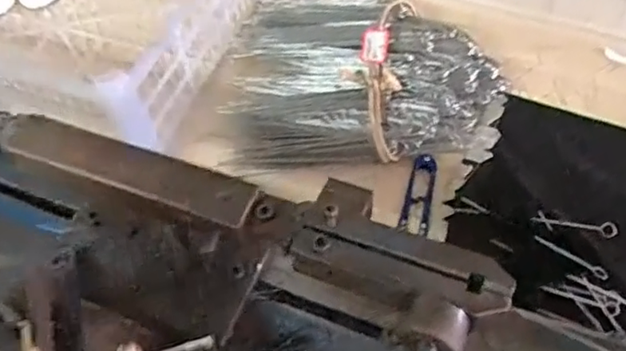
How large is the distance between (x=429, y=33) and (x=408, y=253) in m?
0.320

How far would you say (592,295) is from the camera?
455 millimetres

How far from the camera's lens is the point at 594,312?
0.448 m

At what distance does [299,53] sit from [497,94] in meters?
0.195

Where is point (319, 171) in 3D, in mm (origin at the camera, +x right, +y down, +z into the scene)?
(6, -4, 549)

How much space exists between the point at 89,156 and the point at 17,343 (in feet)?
0.357

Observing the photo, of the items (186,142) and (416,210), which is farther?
(186,142)

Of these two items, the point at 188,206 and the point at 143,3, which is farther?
the point at 143,3

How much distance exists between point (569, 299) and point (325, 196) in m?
0.229

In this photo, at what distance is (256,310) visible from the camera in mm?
437

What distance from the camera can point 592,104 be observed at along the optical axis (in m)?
0.579

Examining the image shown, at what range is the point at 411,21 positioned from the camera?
0.603 m

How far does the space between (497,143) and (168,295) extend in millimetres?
311

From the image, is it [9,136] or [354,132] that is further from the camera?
[354,132]

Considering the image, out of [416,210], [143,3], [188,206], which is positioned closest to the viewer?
[188,206]

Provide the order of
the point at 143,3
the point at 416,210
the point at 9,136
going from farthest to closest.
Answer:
1. the point at 143,3
2. the point at 416,210
3. the point at 9,136

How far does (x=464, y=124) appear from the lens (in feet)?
1.811

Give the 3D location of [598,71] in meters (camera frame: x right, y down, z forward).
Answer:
(0.285, -0.104, 0.601)

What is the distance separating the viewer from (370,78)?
21.27 inches

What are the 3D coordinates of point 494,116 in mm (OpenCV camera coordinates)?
(167, -54, 557)

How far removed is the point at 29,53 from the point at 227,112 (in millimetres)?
225

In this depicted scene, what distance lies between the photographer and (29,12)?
2.210 ft

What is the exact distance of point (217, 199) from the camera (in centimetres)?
34.6
